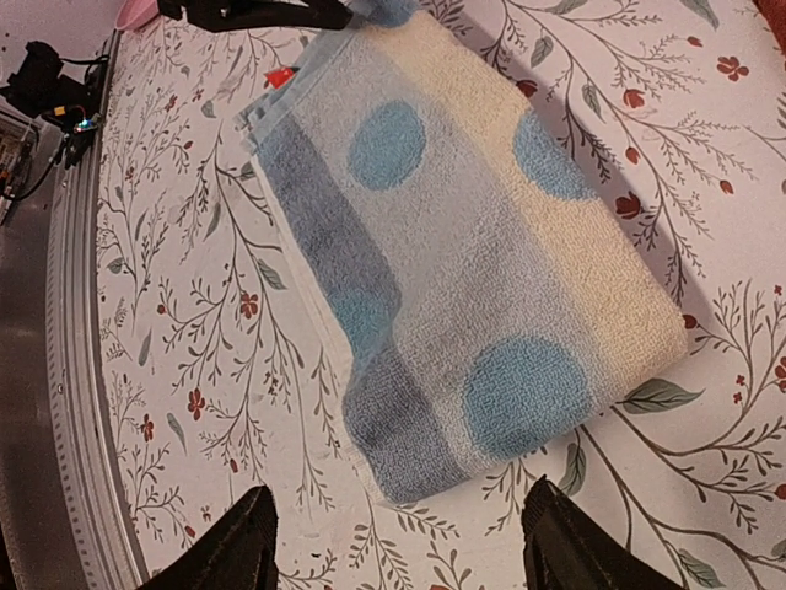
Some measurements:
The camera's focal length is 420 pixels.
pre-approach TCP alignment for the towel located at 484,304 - right by 1.2 inches and up by 0.9 inches
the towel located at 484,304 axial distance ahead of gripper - 2.5 inches
